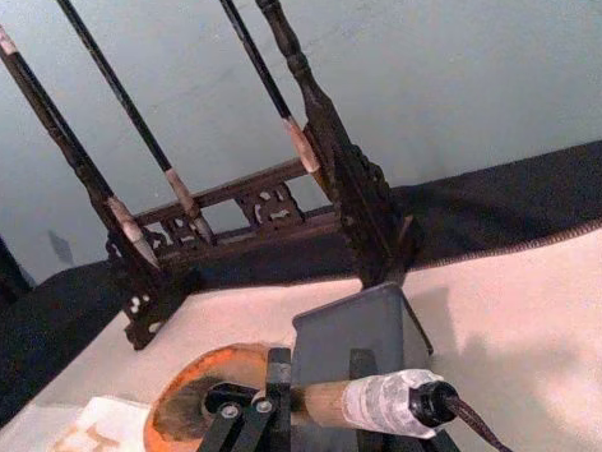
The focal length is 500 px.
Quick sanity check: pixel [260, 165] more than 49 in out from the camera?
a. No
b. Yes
a. No
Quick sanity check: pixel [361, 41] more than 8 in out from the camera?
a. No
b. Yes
b. Yes
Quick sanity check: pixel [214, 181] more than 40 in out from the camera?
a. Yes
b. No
b. No
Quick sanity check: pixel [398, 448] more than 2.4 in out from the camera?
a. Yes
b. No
a. Yes
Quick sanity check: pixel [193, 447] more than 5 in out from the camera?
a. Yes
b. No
a. Yes
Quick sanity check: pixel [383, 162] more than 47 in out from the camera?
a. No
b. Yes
a. No
